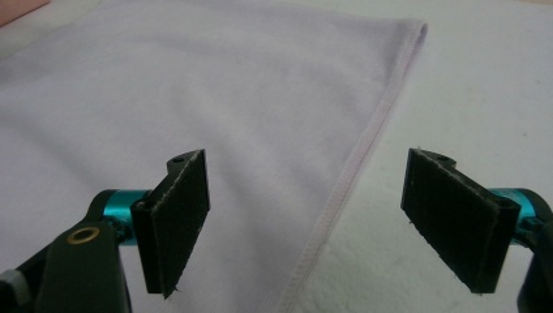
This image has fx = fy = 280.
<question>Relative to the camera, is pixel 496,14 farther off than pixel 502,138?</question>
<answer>Yep.</answer>
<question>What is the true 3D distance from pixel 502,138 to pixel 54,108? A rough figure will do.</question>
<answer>Roughly 334 millimetres.</answer>
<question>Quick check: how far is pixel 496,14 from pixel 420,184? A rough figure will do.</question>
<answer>Best guess: 252 millimetres.</answer>
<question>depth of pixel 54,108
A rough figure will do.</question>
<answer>239 millimetres, roughly.</answer>
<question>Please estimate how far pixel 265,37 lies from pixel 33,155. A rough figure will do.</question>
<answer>Estimated: 211 millimetres.</answer>
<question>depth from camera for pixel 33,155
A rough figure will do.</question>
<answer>208 millimetres or so.</answer>
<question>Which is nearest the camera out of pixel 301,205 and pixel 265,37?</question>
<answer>Pixel 301,205 is closer to the camera.</answer>
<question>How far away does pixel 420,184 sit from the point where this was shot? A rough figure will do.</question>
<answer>It's 90 millimetres away.</answer>
